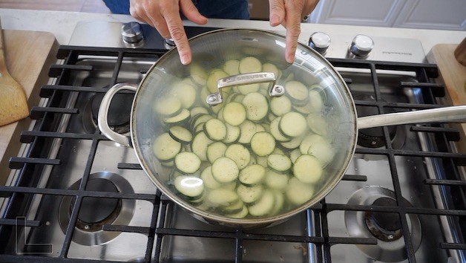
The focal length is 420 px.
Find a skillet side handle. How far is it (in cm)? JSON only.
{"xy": [105, 114], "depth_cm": 57.8}
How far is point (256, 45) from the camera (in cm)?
65.4
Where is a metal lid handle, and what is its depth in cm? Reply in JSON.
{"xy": [245, 81], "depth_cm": 56.5}
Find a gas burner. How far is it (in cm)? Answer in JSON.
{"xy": [98, 209], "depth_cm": 65.1}
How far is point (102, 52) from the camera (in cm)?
79.0
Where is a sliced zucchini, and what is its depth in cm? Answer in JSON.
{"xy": [222, 197], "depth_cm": 57.4}
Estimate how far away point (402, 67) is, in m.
0.793
